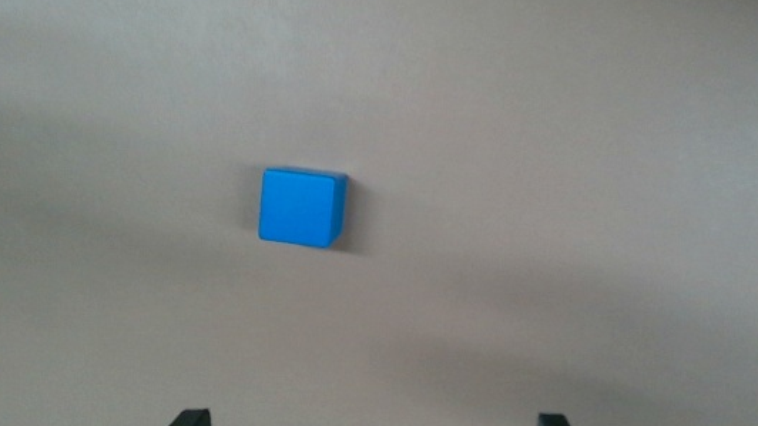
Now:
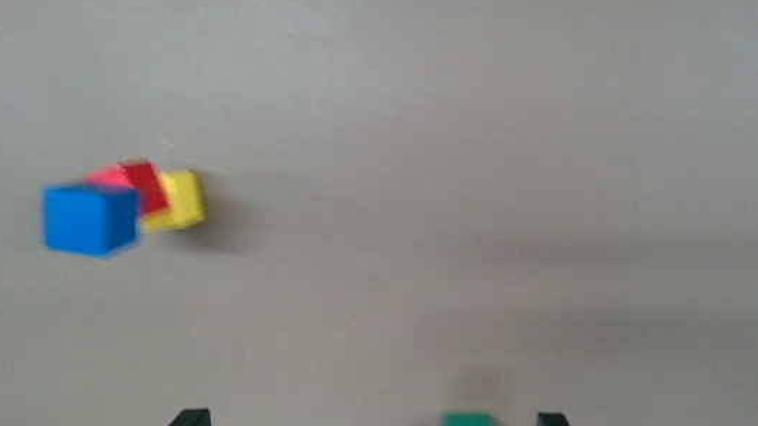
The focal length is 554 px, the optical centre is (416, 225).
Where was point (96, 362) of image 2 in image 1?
out of view
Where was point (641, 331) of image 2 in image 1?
out of view
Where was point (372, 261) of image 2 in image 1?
[103, 327]
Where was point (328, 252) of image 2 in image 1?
[51, 303]
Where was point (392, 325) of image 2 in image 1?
[113, 410]
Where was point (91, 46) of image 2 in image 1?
out of view
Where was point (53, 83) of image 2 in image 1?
out of view
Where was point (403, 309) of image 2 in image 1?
[130, 395]
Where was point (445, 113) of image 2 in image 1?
[227, 173]
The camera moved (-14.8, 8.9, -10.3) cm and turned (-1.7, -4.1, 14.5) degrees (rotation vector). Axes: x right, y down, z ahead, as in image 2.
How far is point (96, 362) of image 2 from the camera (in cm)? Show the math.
In image 1: out of view, so can't triangulate
Depth ≈ 60.4 cm
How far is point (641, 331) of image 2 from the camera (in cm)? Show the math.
In image 1: out of view, so can't triangulate
Depth ≈ 56.1 cm
